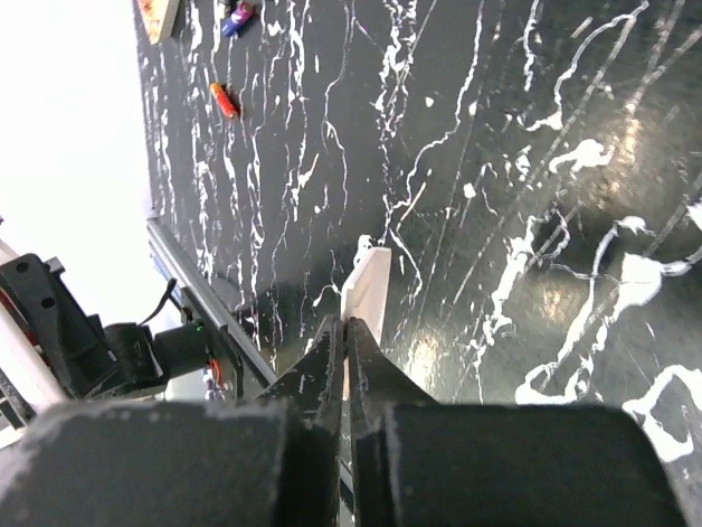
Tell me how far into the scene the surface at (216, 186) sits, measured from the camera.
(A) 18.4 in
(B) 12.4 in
(A) 18.4 in
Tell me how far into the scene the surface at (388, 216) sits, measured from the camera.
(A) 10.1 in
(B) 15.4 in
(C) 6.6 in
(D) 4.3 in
(A) 10.1 in
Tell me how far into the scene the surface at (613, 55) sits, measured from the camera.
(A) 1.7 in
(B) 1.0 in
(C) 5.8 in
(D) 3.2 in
(C) 5.8 in
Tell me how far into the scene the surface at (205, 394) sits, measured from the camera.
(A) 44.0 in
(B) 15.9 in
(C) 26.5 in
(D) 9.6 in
(C) 26.5 in
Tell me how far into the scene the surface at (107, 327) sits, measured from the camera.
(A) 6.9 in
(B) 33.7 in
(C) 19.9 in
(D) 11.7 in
(C) 19.9 in
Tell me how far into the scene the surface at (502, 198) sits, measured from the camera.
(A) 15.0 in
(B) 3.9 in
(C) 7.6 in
(C) 7.6 in
